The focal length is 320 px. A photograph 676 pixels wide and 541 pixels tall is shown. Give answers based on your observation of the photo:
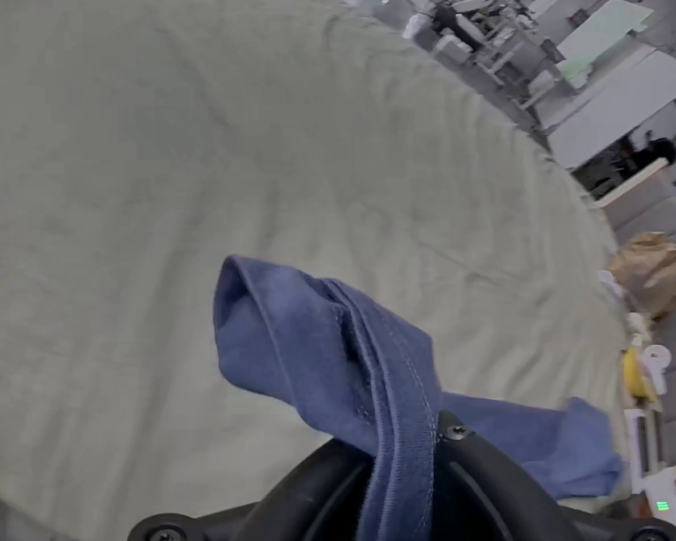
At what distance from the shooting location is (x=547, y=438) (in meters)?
0.311

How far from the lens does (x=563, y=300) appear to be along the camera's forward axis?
534 mm

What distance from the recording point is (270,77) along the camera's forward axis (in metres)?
0.418

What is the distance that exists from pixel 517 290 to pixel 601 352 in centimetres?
32.4

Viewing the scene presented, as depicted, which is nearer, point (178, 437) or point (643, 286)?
point (178, 437)

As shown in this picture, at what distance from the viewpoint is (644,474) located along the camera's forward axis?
411 millimetres

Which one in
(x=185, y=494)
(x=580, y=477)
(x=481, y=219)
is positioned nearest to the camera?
(x=185, y=494)

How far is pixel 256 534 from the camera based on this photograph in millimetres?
50

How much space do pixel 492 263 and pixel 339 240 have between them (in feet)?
0.858

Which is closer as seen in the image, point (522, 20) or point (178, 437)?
point (178, 437)

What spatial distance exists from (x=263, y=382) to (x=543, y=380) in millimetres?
449

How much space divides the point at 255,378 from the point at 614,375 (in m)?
0.792

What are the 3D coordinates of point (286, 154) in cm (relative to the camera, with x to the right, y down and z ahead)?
(-6.4, -13.3, 36.3)

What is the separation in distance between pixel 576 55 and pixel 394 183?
4.247m

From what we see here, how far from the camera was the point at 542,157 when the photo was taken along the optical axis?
912mm

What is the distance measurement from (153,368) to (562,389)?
539 millimetres

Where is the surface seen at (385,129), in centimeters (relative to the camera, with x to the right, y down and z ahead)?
(7.0, -22.6, 48.7)

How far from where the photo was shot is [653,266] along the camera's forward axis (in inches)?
25.37

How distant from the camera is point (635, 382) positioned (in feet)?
1.686

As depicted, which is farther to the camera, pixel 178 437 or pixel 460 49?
pixel 460 49

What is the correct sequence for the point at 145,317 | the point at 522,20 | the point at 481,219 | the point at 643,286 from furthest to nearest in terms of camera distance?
the point at 522,20, the point at 643,286, the point at 481,219, the point at 145,317

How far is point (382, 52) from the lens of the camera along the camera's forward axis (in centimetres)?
66.2

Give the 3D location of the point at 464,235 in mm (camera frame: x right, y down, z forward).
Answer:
(186, -53, 453)
